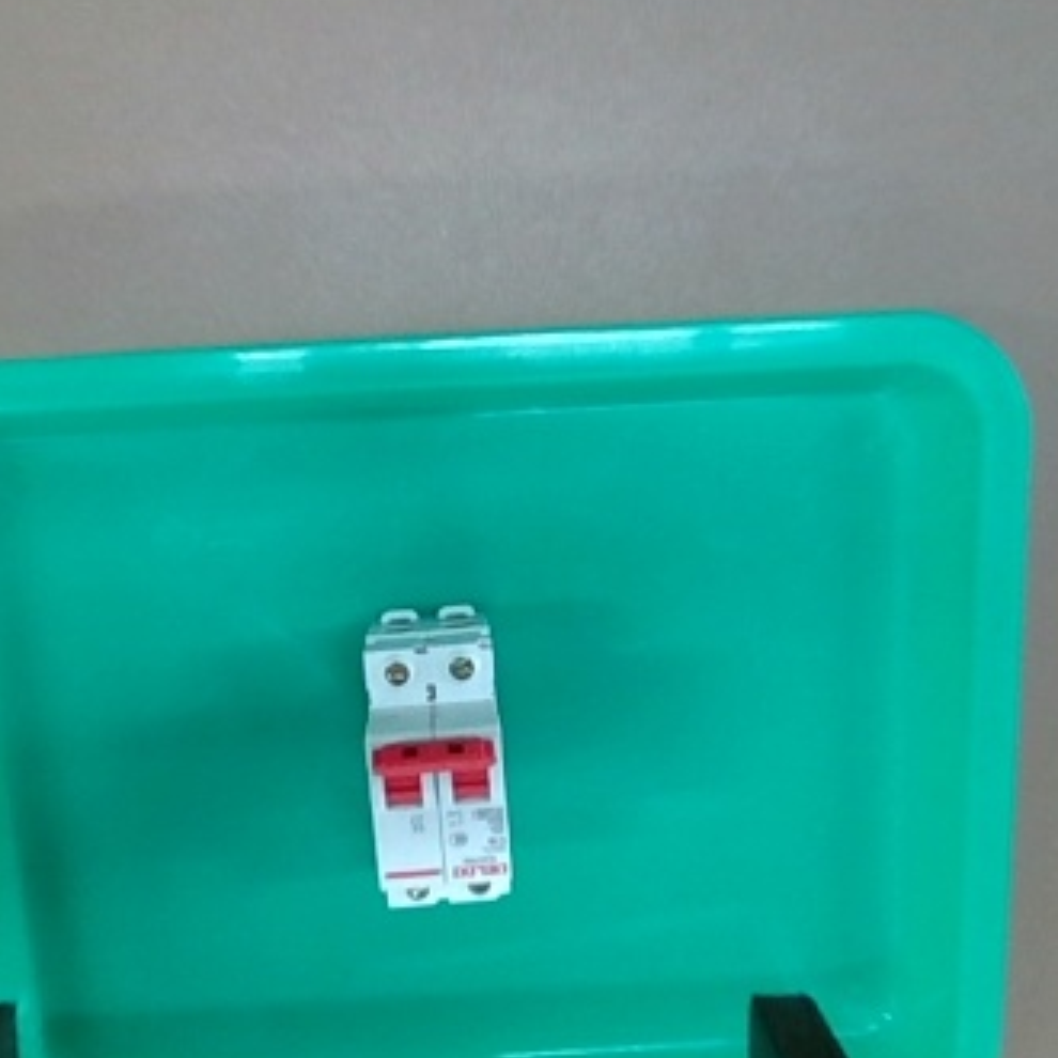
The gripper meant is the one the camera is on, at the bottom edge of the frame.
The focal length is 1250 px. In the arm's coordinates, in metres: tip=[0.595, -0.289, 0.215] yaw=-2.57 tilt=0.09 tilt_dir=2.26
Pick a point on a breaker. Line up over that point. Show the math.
Breaker: at (437, 758)
Going straight down, the gripper lands at: (412, 655)
Offset right in the picture ≈ 0.006 m
Offset up in the picture ≈ -0.018 m
Picture right, in the arm's axes = (cos(yaw), sin(yaw)) = (cos(-2.57), sin(-2.57)) = (-0.841, -0.541)
Picture up, in the arm's axes = (-sin(yaw), cos(yaw)) = (0.541, -0.841)
Move = offset right · picture right + offset up · picture up = 0.006 · (-0.841, -0.541) + (-0.018) · (0.541, -0.841) = (-0.015, 0.012) m
New position = tip + move = (0.595, -0.289) + (-0.015, 0.012) = (0.580, -0.277) m
Distance to move = √((-0.015)² + 0.012²) = 0.019 m
Lined up already (within 0.02 m)? 0.019 < 0.02, so yes
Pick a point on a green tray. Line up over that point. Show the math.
Green tray: at (75, 597)
Going straight down, the gripper lands at: (412, 655)
Offset right in the picture ≈ -0.104 m
Offset up in the picture ≈ 0.009 m
Picture right, in the arm's axes = (cos(yaw), sin(yaw)) = (cos(-2.57), sin(-2.57)) = (-0.841, -0.541)
Picture up, in the arm's axes = (-sin(yaw), cos(yaw)) = (0.541, -0.841)
Move = offset right · picture right + offset up · picture up = -0.104 · (-0.841, -0.541) + 0.009 · (0.541, -0.841) = (0.092, 0.049) m
New position = tip + move = (0.595, -0.289) + (0.092, 0.049) = (0.687, -0.240) m
Distance to move = √(0.092² + 0.049²) = 0.104 m
Lined up already (within 0.02 m)? 0.104 ≥ 0.02, so no
